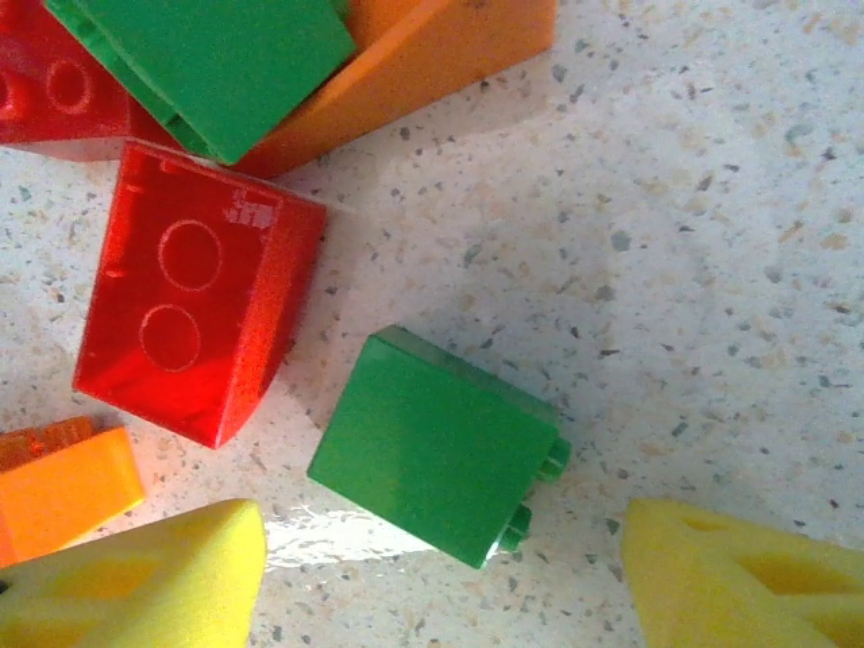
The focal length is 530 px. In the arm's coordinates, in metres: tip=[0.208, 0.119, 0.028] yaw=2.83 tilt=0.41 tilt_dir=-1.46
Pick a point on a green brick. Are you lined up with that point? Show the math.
Green brick: at (429, 462)
Spot straight below the gripper: (447, 512)
Error right in the picture ≈ -0.003 m
Error up in the picture ≈ 0.010 m
Picture right, in the arm's axes = (cos(yaw), sin(yaw)) = (cos(2.83), sin(2.83)) = (-0.952, 0.307)
Picture up, in the arm's axes = (-sin(yaw), cos(yaw)) = (-0.307, -0.952)
Move = error right · picture right + error up · picture up = -0.003 · (-0.952, 0.307) + 0.010 · (-0.307, -0.952) = (0.000, -0.010) m
New position = tip + move = (0.208, 0.119) + (0.000, -0.010) = (0.208, 0.109) m
Length of the move = √(0.000² + (-0.010)²) = 0.010 m
Lined up (within 0.02 m)? 0.010 < 0.02, so yes
